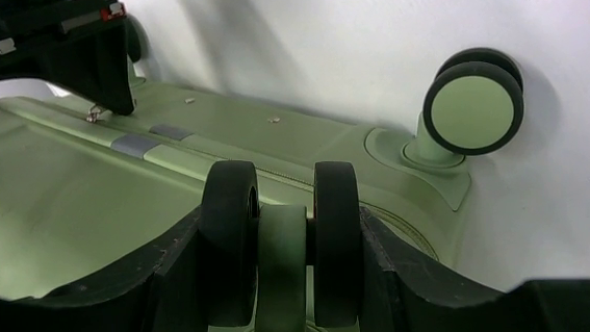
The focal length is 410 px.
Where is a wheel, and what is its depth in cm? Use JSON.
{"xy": [230, 202], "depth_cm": 11.0}
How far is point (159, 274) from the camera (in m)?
0.087
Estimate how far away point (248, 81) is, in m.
0.363
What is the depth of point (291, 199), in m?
0.203
